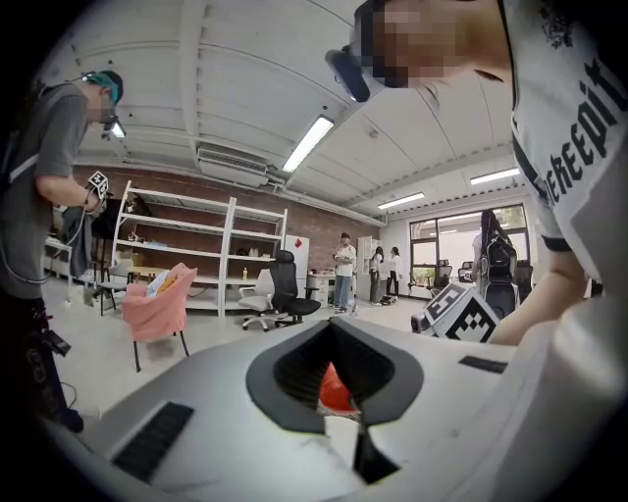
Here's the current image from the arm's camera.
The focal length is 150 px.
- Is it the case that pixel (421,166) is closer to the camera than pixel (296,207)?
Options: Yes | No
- Yes
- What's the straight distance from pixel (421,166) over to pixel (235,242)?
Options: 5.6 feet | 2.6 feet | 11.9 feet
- 11.9 feet
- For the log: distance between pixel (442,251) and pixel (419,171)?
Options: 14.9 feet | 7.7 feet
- 7.7 feet
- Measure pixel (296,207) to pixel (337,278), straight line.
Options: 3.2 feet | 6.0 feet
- 6.0 feet
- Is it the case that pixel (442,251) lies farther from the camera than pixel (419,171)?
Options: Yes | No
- Yes
